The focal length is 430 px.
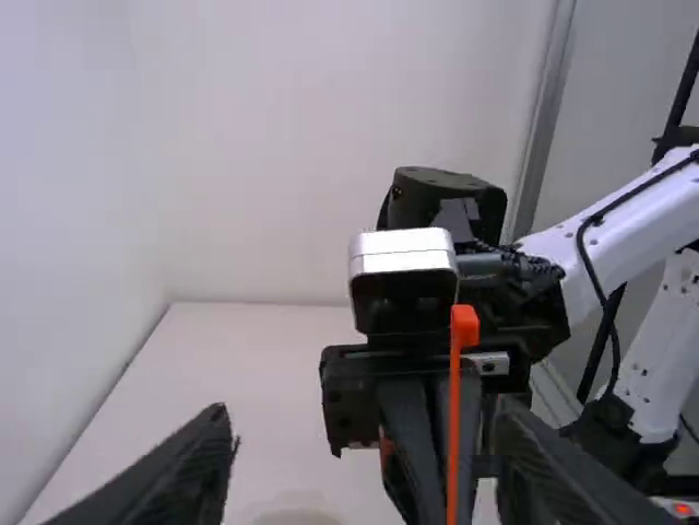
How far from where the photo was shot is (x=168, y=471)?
0.063 meters

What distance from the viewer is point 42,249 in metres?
0.570

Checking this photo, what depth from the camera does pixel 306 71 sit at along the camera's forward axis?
0.803 meters

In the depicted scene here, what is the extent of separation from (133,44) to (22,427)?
65.3 centimetres

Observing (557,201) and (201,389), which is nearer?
(201,389)

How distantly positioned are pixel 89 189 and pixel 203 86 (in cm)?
29.0

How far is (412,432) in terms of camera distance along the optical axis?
0.553 ft

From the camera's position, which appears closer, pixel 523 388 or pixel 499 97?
pixel 523 388

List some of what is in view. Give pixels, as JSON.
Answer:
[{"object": "tie", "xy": [454, 421]}]

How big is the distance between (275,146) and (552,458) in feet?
2.836

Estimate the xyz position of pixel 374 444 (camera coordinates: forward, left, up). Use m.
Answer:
(0.220, -0.008, -0.092)

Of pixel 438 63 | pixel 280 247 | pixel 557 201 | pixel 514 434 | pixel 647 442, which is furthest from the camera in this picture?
pixel 280 247

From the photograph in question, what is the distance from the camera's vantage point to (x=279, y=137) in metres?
0.855

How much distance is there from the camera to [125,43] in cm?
77.5

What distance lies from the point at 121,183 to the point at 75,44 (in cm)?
23.0

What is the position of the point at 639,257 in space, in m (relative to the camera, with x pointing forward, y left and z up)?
(0.326, -0.217, 0.007)

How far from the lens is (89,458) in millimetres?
597

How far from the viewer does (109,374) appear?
2.428 ft
